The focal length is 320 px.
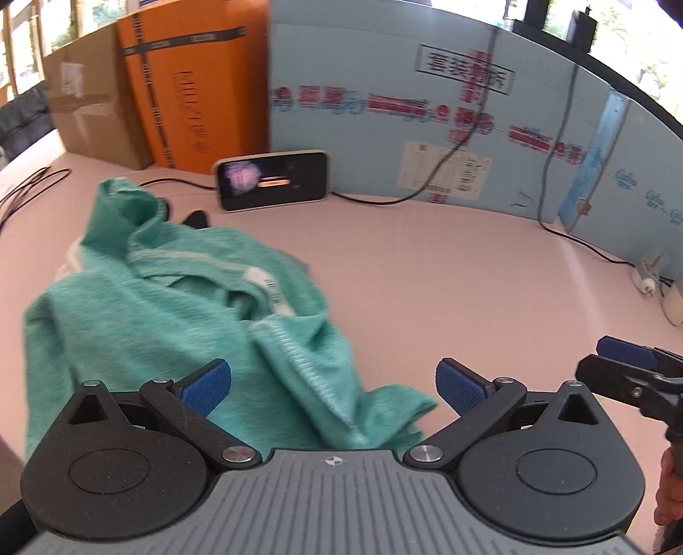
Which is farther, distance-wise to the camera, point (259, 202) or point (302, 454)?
point (259, 202)

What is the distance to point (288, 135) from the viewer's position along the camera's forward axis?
0.373 metres

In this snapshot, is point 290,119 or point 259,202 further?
point 259,202

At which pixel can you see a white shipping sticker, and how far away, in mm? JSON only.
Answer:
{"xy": [444, 177], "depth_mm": 415}

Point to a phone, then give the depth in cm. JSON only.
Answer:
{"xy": [273, 179], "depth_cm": 38.7}

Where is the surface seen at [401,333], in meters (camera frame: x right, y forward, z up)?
(0.066, 0.297, -0.046)

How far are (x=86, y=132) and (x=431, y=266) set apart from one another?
691 mm

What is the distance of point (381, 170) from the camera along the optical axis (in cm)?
41.3

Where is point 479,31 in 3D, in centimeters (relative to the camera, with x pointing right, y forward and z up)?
(17.3, 25.4, 29.8)

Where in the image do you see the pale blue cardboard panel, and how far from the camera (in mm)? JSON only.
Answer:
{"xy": [427, 107], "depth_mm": 340}

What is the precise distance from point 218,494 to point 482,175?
47.5cm

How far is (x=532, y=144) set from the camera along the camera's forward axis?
35.7cm

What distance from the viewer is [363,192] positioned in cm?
43.9

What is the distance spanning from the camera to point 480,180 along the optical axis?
0.414 m

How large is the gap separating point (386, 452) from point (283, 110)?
1.263ft

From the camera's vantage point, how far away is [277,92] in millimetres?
328

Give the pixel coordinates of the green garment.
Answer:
(171, 316)

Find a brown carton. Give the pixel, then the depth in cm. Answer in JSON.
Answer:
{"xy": [90, 98], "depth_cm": 37.9}

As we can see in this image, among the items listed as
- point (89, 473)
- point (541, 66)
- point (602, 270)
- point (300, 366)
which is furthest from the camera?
point (602, 270)

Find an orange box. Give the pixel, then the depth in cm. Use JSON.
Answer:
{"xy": [192, 81], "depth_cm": 33.2}

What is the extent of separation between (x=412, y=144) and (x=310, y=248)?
0.638 feet

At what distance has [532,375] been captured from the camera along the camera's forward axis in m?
0.279

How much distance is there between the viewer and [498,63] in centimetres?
28.2
